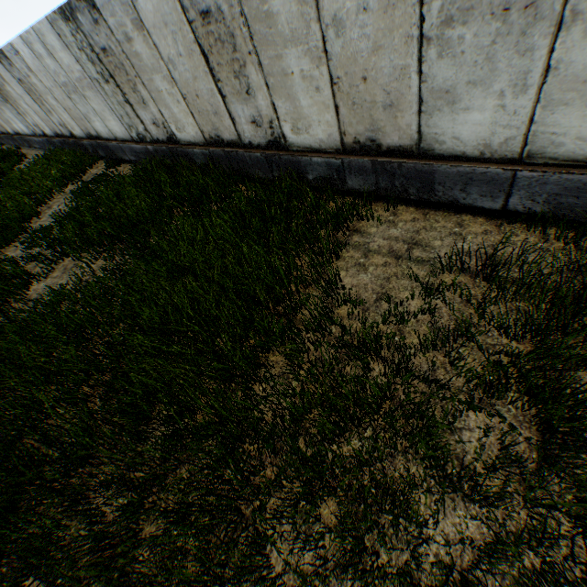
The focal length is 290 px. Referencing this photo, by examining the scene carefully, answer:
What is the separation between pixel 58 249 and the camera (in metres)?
7.44

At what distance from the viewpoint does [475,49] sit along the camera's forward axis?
297cm

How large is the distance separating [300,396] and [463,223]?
342 centimetres

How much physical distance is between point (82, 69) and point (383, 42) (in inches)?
325

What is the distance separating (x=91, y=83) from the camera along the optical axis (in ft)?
25.7

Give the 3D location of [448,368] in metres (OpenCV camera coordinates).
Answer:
(1.69, 0.81, 3.18)

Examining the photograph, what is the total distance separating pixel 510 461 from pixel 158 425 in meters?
3.75

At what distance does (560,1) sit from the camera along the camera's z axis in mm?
2443

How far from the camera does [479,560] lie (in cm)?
220

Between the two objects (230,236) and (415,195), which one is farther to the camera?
(230,236)

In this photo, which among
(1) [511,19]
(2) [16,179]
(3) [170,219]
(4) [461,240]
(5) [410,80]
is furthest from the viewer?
(2) [16,179]

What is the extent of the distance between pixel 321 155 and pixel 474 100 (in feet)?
7.89

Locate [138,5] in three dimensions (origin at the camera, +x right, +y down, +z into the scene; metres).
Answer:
(-2.65, -4.90, 5.00)

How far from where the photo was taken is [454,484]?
2.51m

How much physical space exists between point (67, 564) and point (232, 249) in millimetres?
4284

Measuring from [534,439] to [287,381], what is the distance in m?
2.27

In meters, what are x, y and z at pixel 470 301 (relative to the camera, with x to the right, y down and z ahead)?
(2.07, 0.09, 3.45)

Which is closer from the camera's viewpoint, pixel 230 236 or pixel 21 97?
pixel 230 236

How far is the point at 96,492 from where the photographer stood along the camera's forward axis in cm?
339

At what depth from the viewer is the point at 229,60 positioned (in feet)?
15.6

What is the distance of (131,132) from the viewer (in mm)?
8633

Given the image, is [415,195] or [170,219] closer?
[415,195]

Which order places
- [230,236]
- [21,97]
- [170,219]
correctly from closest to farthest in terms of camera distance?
[230,236]
[170,219]
[21,97]
